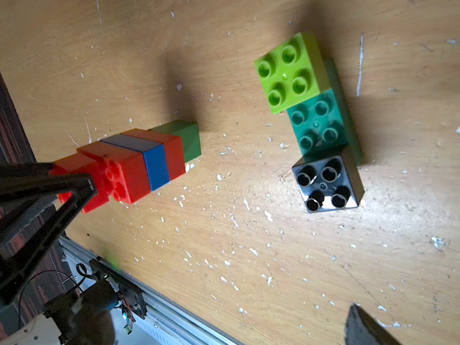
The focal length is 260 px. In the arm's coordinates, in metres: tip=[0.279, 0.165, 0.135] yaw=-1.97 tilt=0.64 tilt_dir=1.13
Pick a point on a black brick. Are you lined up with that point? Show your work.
Black brick: pixel (327, 183)
Going straight down, the gripper lands at: (311, 211)
Error right in the picture ~ 0.005 m
Error up in the picture ~ 0.019 m
Picture right, in the arm's axes = (cos(yaw), sin(yaw)) = (cos(-1.97), sin(-1.97)) = (-0.389, -0.921)
Picture up, in the arm's axes = (-sin(yaw), cos(yaw)) = (0.921, -0.389)
Move = error right * picture right + error up * picture up = 0.005 * (-0.389, -0.921) + 0.019 * (0.921, -0.389) = (0.016, -0.012) m
Goal = tip + move = (0.279, 0.165) + (0.016, -0.012) = (0.295, 0.153) m
Distance to move = sqrt(0.016**2 + (-0.012)**2) = 0.02000 m
Lined up (within 0.02 m)? 0.02000 >= 0.02, so no
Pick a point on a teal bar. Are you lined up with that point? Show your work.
Teal bar: pixel (319, 124)
Going straight down, the gripper lands at: (311, 211)
Error right in the picture ~ -0.010 m (measured parallel to the ground, though from here the point appears right of the landing spot)
Error up in the picture ~ 0.046 m
Picture right, in the arm's axes = (cos(yaw), sin(yaw)) = (cos(-1.97), sin(-1.97)) = (-0.389, -0.921)
Picture up, in the arm's axes = (-sin(yaw), cos(yaw)) = (0.921, -0.389)
Move = error right * picture right + error up * picture up = -0.010 * (-0.389, -0.921) + 0.046 * (0.921, -0.389) = (0.046, -0.009) m
Goal = tip + move = (0.279, 0.165) + (0.046, -0.009) = (0.325, 0.156) m
Distance to move = sqrt(0.046**2 + (-0.009)**2) = 0.047 m
Lined up (within 0.02 m)? 0.047 >= 0.02, so no
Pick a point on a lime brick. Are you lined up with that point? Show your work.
Lime brick: pixel (288, 72)
Going straight down, the gripper lands at: (311, 211)
Error right in the picture ~ -0.025 m
Error up in the picture ~ 0.075 m
Picture right, in the arm's axes = (cos(yaw), sin(yaw)) = (cos(-1.97), sin(-1.97)) = (-0.389, -0.921)
Picture up, in the arm's axes = (-sin(yaw), cos(yaw)) = (0.921, -0.389)
Move = error right * picture right + error up * picture up = -0.025 * (-0.389, -0.921) + 0.075 * (0.921, -0.389) = (0.079, -0.006) m
Goal = tip + move = (0.279, 0.165) + (0.079, -0.006) = (0.358, 0.159) m
Distance to move = sqrt(0.079**2 + (-0.006)**2) = 0.079 m
Lined up (within 0.02 m)? 0.079 >= 0.02, so no
